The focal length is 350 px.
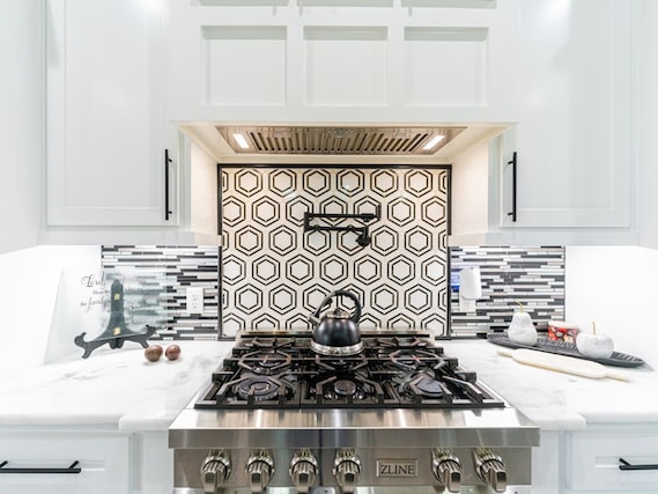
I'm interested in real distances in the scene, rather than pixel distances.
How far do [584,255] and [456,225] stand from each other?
1.92 ft

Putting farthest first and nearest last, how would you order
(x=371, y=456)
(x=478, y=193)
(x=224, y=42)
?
(x=478, y=193)
(x=224, y=42)
(x=371, y=456)

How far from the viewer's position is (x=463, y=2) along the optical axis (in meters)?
1.16

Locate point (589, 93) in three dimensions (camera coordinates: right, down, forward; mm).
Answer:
(896, -531, 1258)

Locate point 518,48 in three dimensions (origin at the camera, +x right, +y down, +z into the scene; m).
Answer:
(0.65, -0.68, 1.24)

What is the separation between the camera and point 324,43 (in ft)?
3.60

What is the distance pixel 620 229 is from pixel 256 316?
1.45 meters

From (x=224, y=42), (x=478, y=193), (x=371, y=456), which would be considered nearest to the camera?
(x=371, y=456)

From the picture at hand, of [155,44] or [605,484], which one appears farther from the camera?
[155,44]

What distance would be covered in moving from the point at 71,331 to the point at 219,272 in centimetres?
61

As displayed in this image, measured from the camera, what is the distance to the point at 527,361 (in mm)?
1346

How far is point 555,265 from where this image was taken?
169cm

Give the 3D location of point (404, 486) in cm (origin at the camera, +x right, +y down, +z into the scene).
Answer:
(18, 59, 88)

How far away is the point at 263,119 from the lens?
1.08 m

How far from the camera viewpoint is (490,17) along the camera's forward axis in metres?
1.09

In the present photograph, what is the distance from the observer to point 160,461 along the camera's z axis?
92 cm

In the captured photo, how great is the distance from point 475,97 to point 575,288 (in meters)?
1.06

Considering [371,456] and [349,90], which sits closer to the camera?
[371,456]

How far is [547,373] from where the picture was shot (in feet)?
4.17

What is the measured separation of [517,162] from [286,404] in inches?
42.7

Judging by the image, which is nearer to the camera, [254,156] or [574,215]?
[574,215]

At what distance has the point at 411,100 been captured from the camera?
1111mm

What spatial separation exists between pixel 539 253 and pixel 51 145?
6.63 feet
